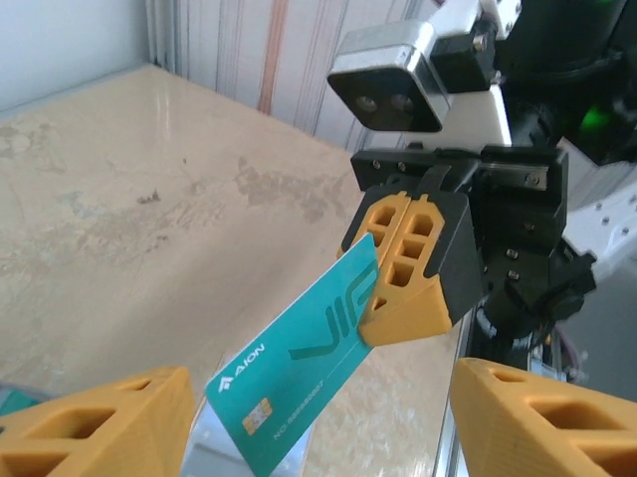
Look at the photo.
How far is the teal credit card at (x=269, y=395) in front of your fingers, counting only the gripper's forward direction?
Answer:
1.9 cm
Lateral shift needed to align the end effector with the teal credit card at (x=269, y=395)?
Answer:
Left 1.5 cm
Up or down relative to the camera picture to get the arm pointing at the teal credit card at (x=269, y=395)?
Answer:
Down
